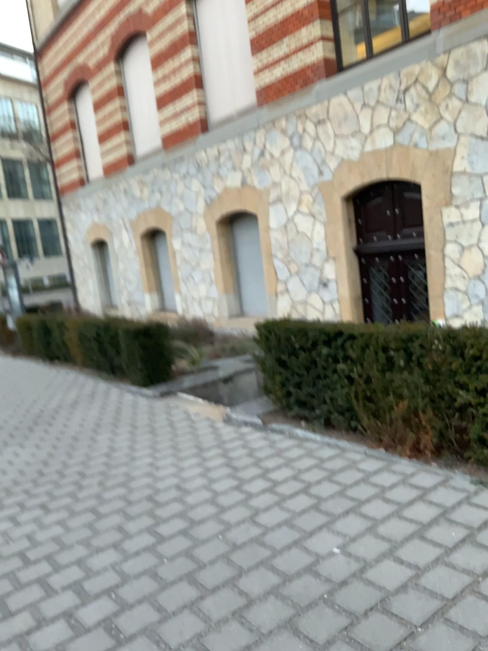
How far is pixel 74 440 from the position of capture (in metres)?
4.54

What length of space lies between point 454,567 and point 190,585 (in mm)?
1130

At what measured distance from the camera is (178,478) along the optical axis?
3600mm

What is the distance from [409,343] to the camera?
3447mm

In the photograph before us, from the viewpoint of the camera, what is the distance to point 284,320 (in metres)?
4.48

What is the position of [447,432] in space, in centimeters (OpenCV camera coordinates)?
(123, 69, 329)

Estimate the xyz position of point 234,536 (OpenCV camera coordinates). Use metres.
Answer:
(-0.05, 1.10, 2.76)

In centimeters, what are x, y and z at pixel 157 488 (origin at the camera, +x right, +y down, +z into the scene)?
(-55, 109, 351)

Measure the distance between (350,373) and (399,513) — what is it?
1.34 m

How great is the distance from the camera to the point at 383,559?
7.75ft

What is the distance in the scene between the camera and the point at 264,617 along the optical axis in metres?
2.05

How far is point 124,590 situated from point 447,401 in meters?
2.07

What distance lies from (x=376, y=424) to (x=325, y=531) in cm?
125

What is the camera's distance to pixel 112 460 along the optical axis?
406 cm

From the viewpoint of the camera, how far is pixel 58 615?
2361mm

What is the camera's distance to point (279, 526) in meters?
2.77

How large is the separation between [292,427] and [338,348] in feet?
2.75
